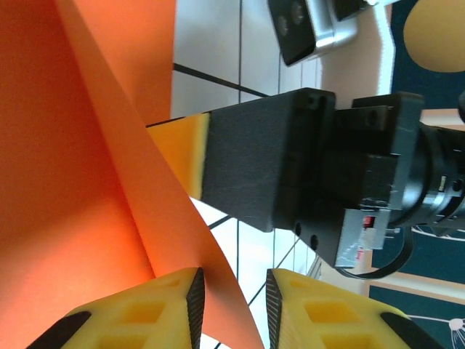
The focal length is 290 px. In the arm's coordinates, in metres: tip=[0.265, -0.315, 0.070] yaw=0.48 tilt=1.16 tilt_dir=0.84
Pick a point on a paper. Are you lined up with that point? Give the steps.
Paper: at (73, 182)
Spot straight below the gripper: (101, 249)
Gap right in the picture ≈ -0.010 m
Gap up in the picture ≈ 0.030 m
Picture right, in the arm's axes = (cos(yaw), sin(yaw)) = (cos(0.48), sin(0.48)) = (0.887, 0.462)
Picture up, in the arm's axes = (-sin(yaw), cos(yaw)) = (-0.462, 0.887)
Move = gap right × picture right + gap up × picture up = -0.010 × (0.887, 0.462) + 0.030 × (-0.462, 0.887) = (-0.023, 0.022) m
Goal = tip + move = (0.265, -0.315) + (-0.023, 0.022) = (0.242, -0.293) m
Distance to move = √((-0.023)² + 0.022²) = 0.032 m
Lined up (within 0.02 m)? 0.032 ≥ 0.02, so no
